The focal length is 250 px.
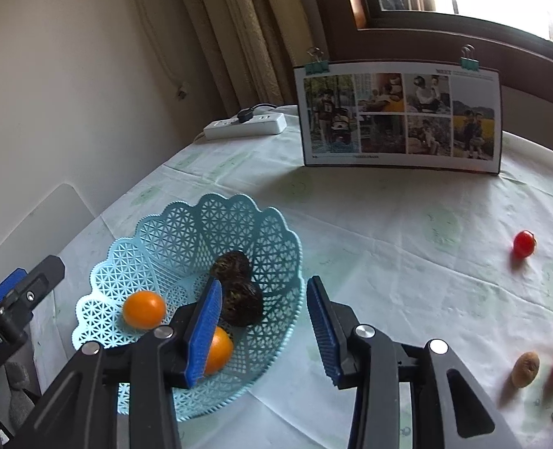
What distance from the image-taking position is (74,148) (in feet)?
1.77

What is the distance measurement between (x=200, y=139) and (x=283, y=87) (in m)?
0.34

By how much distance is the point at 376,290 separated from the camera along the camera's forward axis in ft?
0.64

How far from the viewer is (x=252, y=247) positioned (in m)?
0.23

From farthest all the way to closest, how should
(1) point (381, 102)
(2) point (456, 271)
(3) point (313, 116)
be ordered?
(3) point (313, 116) → (1) point (381, 102) → (2) point (456, 271)

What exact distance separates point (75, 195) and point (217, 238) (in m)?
0.64

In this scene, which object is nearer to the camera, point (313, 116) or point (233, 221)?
point (233, 221)

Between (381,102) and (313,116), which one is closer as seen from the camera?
(381,102)

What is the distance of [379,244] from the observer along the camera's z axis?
0.23 metres

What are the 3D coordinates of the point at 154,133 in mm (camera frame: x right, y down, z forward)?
(-401, -299, 729)

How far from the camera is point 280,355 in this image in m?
0.17

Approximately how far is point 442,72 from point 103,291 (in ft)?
1.53

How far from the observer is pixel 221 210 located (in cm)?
25.2

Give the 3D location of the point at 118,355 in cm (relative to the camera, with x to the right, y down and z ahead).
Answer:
(-5.1, 4.4, 6.4)

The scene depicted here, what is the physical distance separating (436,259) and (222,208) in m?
0.21

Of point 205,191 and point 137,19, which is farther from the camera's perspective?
point 137,19

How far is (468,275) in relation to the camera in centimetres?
17.5

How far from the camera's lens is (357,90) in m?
0.28

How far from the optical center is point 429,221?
0.23 metres

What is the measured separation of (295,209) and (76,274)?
35.0cm

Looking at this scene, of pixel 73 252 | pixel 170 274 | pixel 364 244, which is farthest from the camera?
pixel 73 252

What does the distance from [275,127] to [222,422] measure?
0.47 m

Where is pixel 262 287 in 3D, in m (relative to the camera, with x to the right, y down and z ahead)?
(-0.012, 0.054, 0.213)
